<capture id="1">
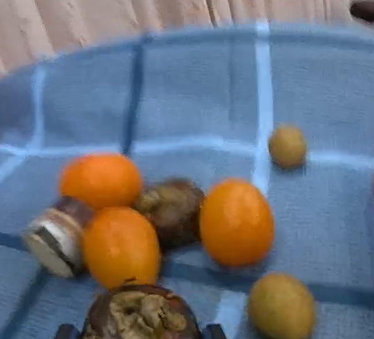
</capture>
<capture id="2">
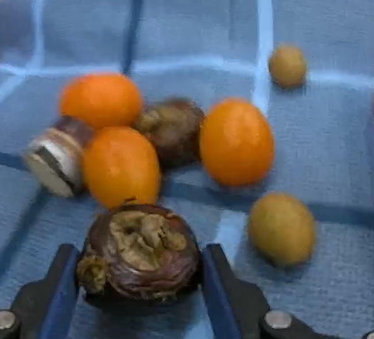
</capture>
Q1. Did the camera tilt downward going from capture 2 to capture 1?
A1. No.

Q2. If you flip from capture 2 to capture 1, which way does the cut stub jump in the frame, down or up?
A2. Down.

